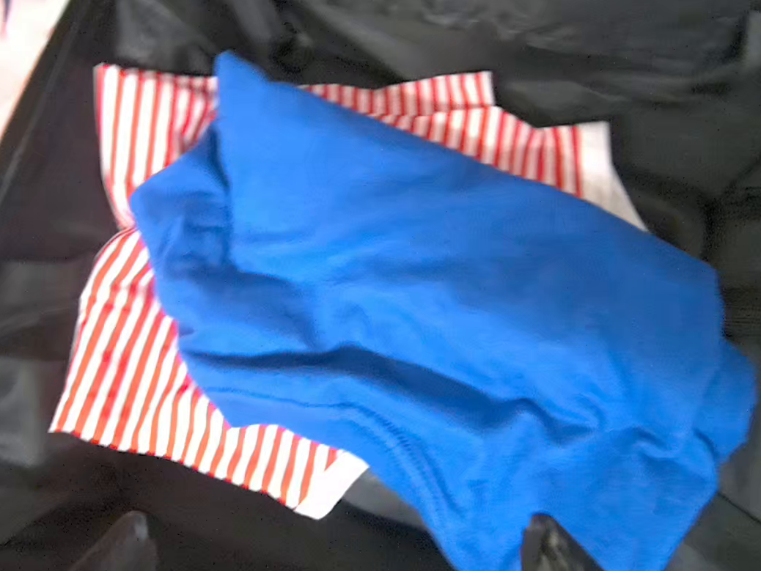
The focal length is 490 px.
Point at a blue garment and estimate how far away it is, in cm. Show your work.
Pixel: (446, 305)
Edge pixels: (138, 189), (711, 498)
Apparent size = √((711 − 138)² + (498 − 189)²) = 651 px
Real size ≈ 28.2 cm
Depth = focal length × real size ÷ apparent size = 490 × 28.2 ÷ 651 = 21.2 cm
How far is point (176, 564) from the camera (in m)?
0.246
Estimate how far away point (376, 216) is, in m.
0.238
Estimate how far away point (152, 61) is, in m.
0.282
